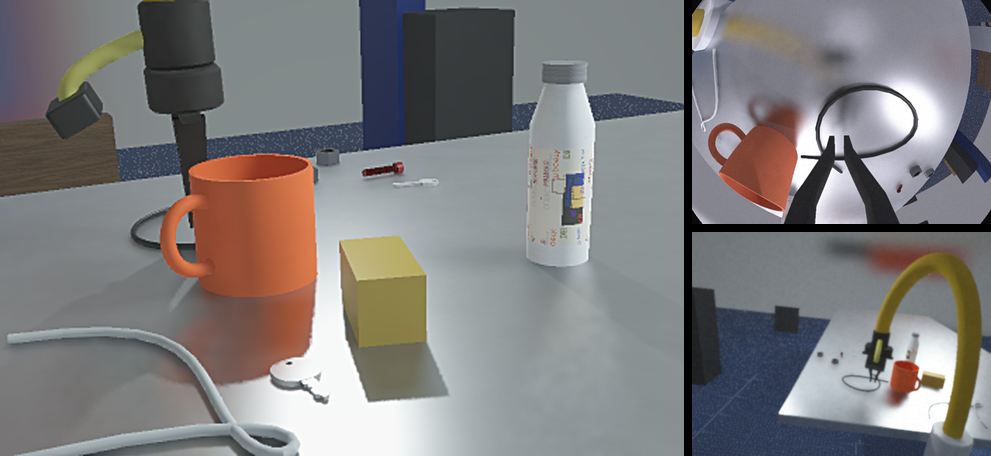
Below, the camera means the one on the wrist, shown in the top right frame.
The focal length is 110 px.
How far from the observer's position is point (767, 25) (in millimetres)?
67

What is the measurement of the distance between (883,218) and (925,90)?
134 millimetres

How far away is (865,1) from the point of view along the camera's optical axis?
6.4 centimetres

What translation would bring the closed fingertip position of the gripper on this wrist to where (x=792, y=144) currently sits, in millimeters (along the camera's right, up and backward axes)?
(-61, -11, -17)

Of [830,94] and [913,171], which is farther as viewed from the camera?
[913,171]

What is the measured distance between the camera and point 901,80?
0.10 metres

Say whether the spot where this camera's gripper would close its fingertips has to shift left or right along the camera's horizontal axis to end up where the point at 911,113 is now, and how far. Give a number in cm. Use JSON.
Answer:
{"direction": "right", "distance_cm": 8.9}

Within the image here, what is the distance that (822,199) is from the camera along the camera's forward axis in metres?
0.23

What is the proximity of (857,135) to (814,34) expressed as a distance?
0.12 m

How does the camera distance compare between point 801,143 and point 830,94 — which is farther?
point 801,143

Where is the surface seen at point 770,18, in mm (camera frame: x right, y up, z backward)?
(-68, 90, -64)

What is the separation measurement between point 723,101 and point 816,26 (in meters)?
0.16

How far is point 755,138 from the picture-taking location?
0.10 m

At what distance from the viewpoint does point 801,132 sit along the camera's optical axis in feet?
0.40

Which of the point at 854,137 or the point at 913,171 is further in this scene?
the point at 913,171

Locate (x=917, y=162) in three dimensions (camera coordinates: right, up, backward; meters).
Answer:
(0.156, -0.102, -0.174)

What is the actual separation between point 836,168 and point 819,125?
8.2 cm

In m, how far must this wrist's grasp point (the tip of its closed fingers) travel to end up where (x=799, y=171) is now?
0.11

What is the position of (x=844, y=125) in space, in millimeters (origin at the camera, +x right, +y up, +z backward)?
(3, -15, -121)

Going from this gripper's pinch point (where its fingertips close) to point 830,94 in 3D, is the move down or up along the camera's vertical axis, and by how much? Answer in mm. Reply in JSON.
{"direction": "up", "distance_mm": 49}

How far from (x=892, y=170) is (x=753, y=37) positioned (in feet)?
0.93

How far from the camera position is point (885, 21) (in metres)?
0.07

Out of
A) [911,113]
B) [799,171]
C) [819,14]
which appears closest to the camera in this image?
[819,14]

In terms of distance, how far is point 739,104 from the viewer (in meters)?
0.10

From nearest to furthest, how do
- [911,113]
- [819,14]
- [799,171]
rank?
[819,14]
[911,113]
[799,171]

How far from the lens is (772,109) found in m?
0.11

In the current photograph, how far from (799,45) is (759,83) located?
5.9 cm
